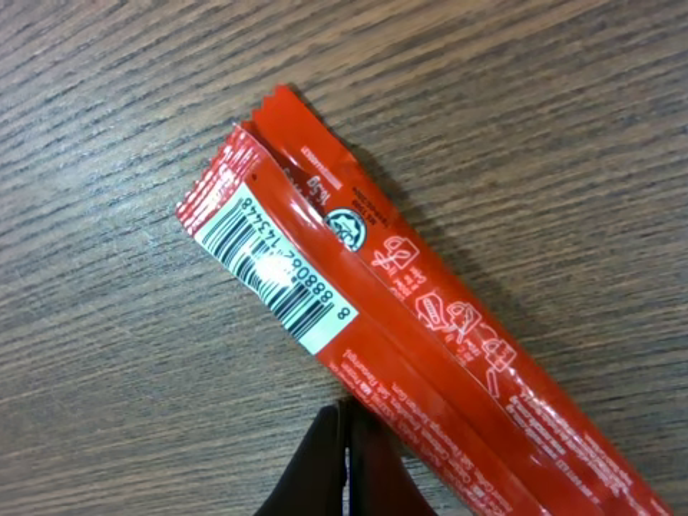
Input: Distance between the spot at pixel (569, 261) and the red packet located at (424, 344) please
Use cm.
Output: 2.9
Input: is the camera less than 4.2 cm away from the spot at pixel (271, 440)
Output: no
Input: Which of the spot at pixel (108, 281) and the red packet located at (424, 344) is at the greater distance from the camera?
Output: spot at pixel (108, 281)
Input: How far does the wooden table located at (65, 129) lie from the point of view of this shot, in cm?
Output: 9.9
